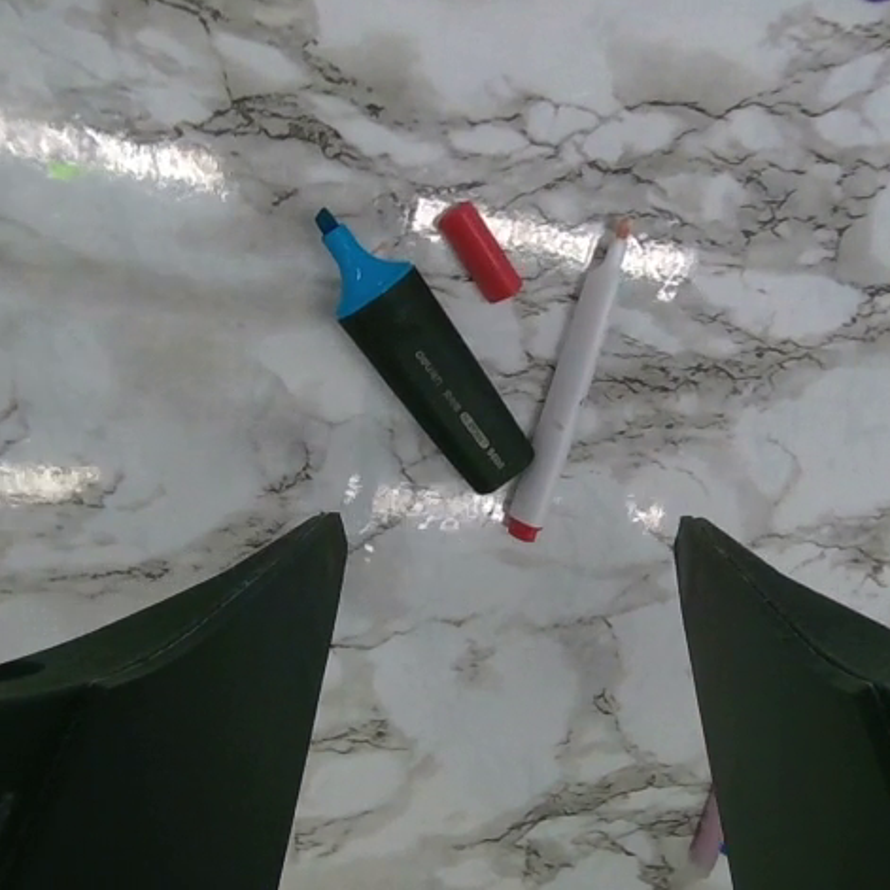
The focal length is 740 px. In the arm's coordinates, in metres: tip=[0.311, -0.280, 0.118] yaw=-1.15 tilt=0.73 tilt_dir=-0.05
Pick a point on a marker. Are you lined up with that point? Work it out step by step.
Marker: pixel (588, 324)
Going straight down, the gripper lands at: (405, 435)
Error right in the picture ~ 0.060 m
Error up in the picture ~ 0.034 m
Picture right, in the arm's axes = (cos(yaw), sin(yaw)) = (cos(-1.15), sin(-1.15)) = (0.408, -0.913)
Picture up, in the arm's axes = (-sin(yaw), cos(yaw)) = (0.913, 0.408)
Move = error right * picture right + error up * picture up = 0.060 * (0.408, -0.913) + 0.034 * (0.913, 0.408) = (0.056, -0.041) m
New position = tip + move = (0.311, -0.280) + (0.056, -0.041) = (0.367, -0.321) m
Distance to move = sqrt(0.056**2 + (-0.041)**2) = 0.069 m
Lined up (within 0.02 m)? 0.069 >= 0.02, so no
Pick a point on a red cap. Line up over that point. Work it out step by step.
Red cap: pixel (463, 227)
Going straight down, the gripper lands at: (405, 435)
Error right in the picture ~ 0.018 m
Error up in the picture ~ 0.064 m
Picture right, in the arm's axes = (cos(yaw), sin(yaw)) = (cos(-1.15), sin(-1.15)) = (0.408, -0.913)
Picture up, in the arm's axes = (-sin(yaw), cos(yaw)) = (0.913, 0.408)
Move = error right * picture right + error up * picture up = 0.018 * (0.408, -0.913) + 0.064 * (0.913, 0.408) = (0.066, 0.010) m
New position = tip + move = (0.311, -0.280) + (0.066, 0.010) = (0.377, -0.270) m
Distance to move = sqrt(0.066**2 + 0.010**2) = 0.067 m
Lined up already (within 0.02 m)? 0.067 >= 0.02, so no
